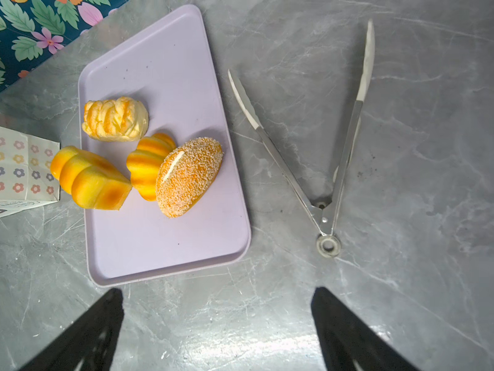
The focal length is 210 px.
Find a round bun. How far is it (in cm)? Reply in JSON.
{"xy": [189, 169], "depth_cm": 24.4}
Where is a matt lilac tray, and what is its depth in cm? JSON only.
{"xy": [158, 68], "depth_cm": 35.3}
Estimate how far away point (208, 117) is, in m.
0.305
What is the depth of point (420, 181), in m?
0.211
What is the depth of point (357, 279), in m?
0.217
